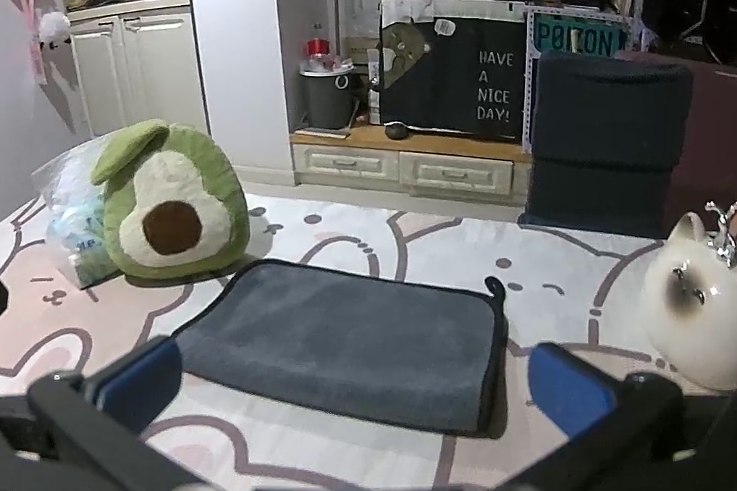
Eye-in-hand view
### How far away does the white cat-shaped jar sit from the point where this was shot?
Maybe 39.9 cm.

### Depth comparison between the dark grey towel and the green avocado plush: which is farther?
My answer is the green avocado plush.

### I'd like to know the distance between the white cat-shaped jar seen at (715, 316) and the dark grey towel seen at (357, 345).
Close to 33.9 cm.

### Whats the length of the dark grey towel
31.4 cm.

